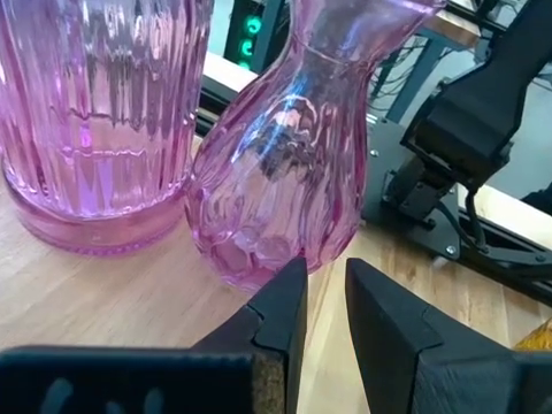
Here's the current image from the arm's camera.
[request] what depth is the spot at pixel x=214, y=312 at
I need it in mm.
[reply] The spot at pixel x=214, y=312 sits 136 mm from the camera.
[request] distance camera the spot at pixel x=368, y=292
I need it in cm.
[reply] From the lens, the spot at pixel x=368, y=292 is about 8.0 cm away.
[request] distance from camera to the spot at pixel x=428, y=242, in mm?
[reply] The spot at pixel x=428, y=242 appears at a camera distance of 377 mm.
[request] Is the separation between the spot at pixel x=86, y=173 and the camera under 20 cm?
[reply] yes
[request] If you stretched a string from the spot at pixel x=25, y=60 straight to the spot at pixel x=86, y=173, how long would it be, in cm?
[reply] The Euclidean distance from the spot at pixel x=25, y=60 to the spot at pixel x=86, y=173 measures 3.2 cm.
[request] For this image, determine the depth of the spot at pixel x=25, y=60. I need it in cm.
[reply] Measured from the camera, the spot at pixel x=25, y=60 is 9.2 cm away.
